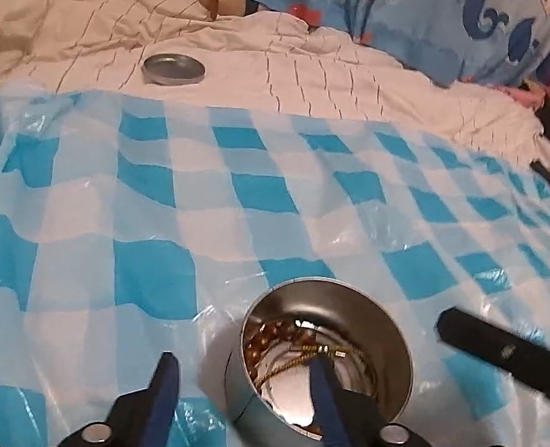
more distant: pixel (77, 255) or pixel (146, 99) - pixel (146, 99)
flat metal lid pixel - (173, 68)
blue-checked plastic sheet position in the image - (2, 299)
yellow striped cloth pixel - no yellow striped cloth in view
